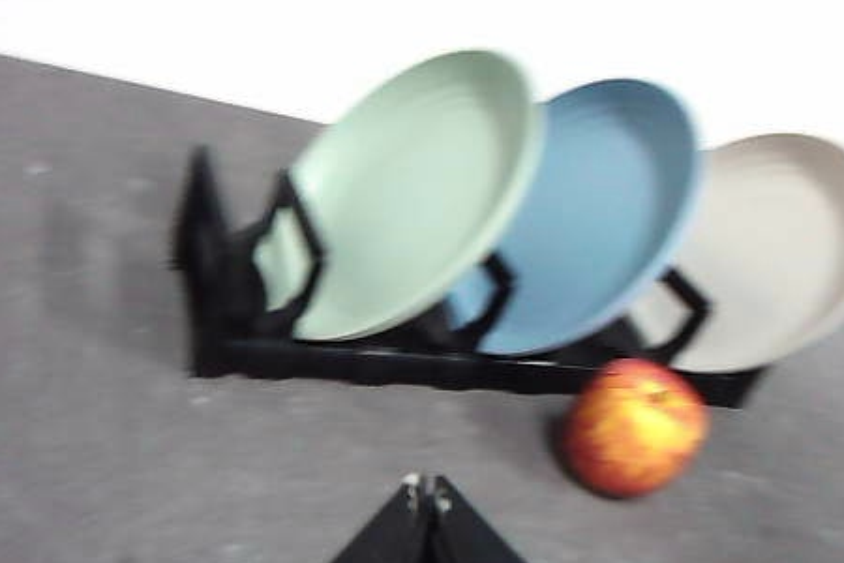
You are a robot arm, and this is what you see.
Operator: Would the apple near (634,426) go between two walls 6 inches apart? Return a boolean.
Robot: true
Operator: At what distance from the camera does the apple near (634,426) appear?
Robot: 17.6 inches
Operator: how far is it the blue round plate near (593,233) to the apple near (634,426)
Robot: 5.2 inches
